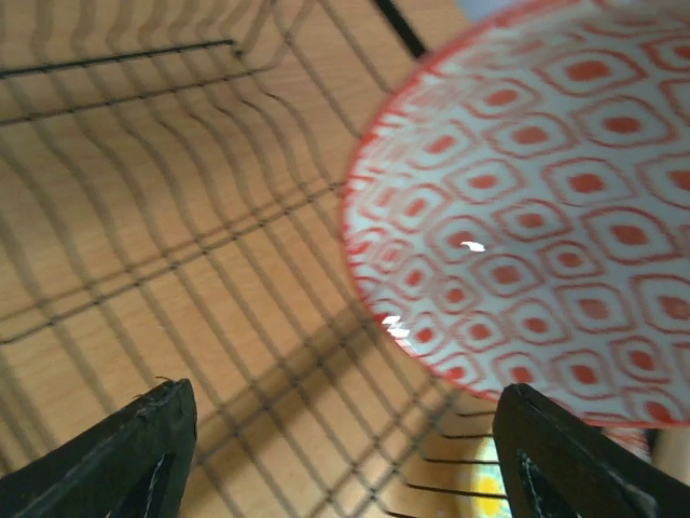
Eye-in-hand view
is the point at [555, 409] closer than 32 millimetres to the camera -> No
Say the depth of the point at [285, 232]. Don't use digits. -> Three hundred seventy-one millimetres
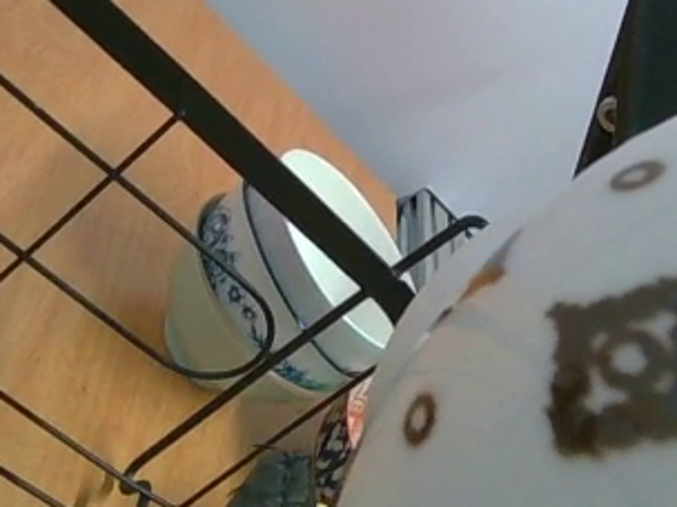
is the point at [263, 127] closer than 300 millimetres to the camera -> No
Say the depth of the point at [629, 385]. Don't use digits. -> Fifty-seven millimetres
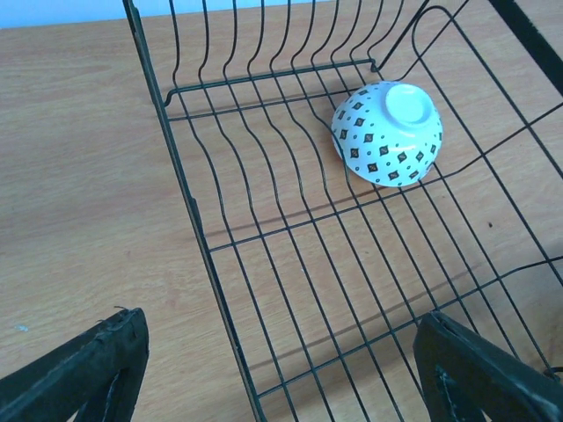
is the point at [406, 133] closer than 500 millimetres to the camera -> Yes
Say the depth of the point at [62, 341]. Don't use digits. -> Two hundred sixty-one millimetres
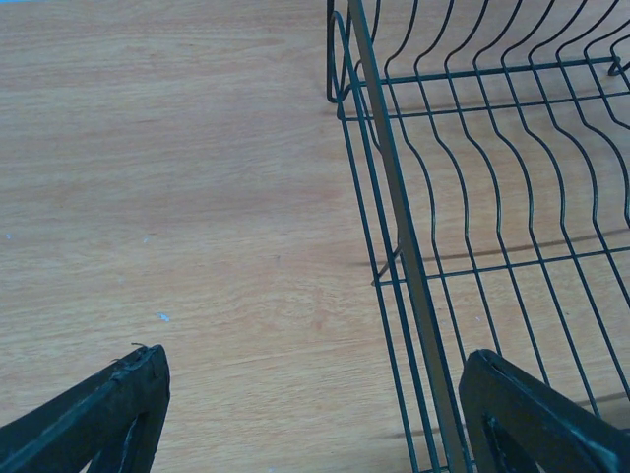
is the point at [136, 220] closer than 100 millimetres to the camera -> No
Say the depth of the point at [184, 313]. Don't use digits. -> Two hundred seventy-four millimetres
